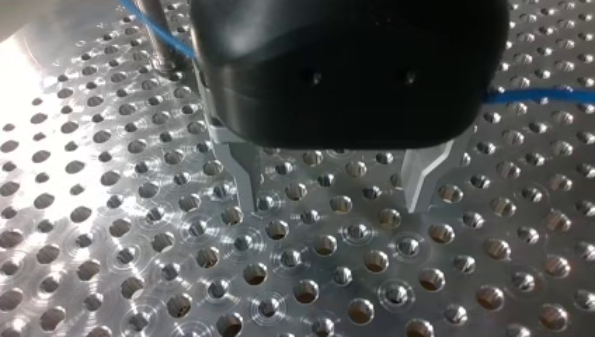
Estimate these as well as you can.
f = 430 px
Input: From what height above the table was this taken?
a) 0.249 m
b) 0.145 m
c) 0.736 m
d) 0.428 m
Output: b)
